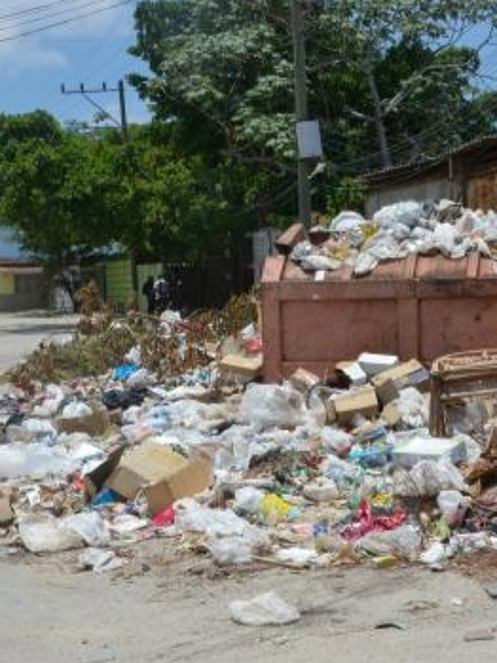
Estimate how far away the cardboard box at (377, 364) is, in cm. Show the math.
Opposite edges: (356, 359), (398, 362)
Actual size ≈ 34.4 cm
Size in pixels = √((398 − 356)² + (362 − 359)²) = 42 px
Focal length ≈ 1160 px
Distance from the camera = focal length × actual size / size in pixels = 1160 × 34.4 / 42 = 950.1 cm
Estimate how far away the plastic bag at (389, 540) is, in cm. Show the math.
Opposite edges: (355, 541), (422, 545)
Actual size ≈ 35.6 cm
Size in pixels = √((422 − 355)² + (545 − 541)²) = 67 px
Distance from the camera = focal length × actual size / size in pixels = 1160 × 35.6 / 67 = 616.4 cm
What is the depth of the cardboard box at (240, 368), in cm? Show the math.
Opposite edges: (217, 367), (261, 369)
Actual size ≈ 39.6 cm
Size in pixels = √((261 − 217)² + (369 − 367)²) = 44 px
Distance from the camera = focal length × actual size / size in pixels = 1160 × 39.6 / 44 = 1044.0 cm
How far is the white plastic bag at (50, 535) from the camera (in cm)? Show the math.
Opposite edges: (18, 540), (80, 535)
Actual size ≈ 35.5 cm
Size in pixels = √((80 − 18)² + (540 − 535)²) = 62 px
Distance from the camera = focal length × actual size / size in pixels = 1160 × 35.5 / 62 = 664.2 cm
